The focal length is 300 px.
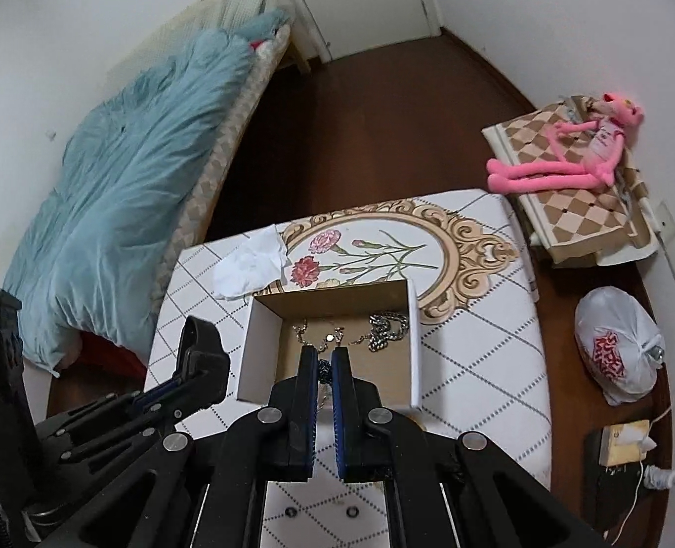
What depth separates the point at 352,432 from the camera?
73mm

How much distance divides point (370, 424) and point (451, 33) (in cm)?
235.6

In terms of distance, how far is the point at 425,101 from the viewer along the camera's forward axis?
4.173ft

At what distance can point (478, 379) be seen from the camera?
278mm

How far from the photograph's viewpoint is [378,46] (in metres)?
1.814

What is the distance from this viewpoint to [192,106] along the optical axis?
0.704 m

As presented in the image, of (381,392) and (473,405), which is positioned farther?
(381,392)

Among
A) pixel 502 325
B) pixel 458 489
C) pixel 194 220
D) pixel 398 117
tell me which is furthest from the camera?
pixel 398 117

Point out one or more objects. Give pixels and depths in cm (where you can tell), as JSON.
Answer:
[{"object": "plastic bag", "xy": [617, 347]}, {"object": "pink plush", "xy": [604, 144]}, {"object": "teal blanket", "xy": [128, 199], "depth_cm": 49.6}, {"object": "box", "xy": [247, 352], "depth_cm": 31.2}]

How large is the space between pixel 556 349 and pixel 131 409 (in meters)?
0.834

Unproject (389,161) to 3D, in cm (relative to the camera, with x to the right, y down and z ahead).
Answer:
(20.9, -44.5, 113.8)

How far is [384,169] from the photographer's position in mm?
1124

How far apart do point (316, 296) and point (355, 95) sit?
156.6cm

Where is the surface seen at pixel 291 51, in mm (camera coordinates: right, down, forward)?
(-305, -1592, 1736)

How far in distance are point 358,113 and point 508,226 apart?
1274 millimetres

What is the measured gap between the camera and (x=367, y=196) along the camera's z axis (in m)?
1.081

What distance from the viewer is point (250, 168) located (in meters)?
1.436

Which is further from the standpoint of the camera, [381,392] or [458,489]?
[381,392]
